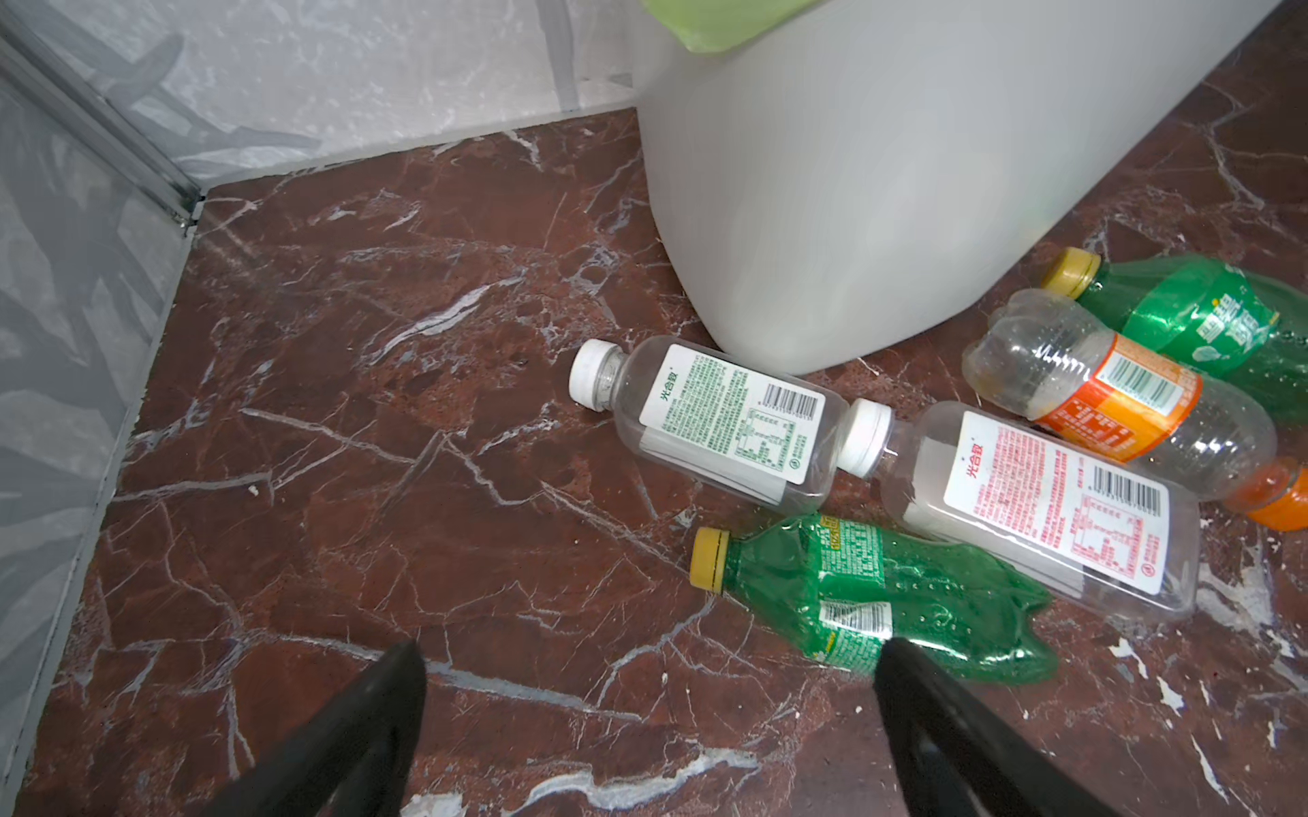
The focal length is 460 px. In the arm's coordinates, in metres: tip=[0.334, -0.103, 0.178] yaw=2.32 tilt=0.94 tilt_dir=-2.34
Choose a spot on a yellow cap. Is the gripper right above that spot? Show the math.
Yellow cap: at (709, 560)
Spot straight below the gripper: (669, 665)
Gap right in the image ≈ 0.022 m
Gap up in the image ≈ 0.045 m
Image right, in the arm's axes = (cos(yaw), sin(yaw)) = (cos(2.32), sin(2.32)) = (-0.681, 0.732)
Image up, in the arm's axes = (-sin(yaw), cos(yaw)) = (-0.732, -0.681)
Move = gap right · image right + gap up · image up = 0.022 · (-0.681, 0.732) + 0.045 · (-0.732, -0.681) = (-0.048, -0.015) m
Target = tip + move = (0.334, -0.103) + (-0.048, -0.015) = (0.286, -0.118) m
Length of the move = √((-0.048)² + (-0.015)²) = 0.050 m
Lined up (within 0.02 m)? 0.050 ≥ 0.02, so no
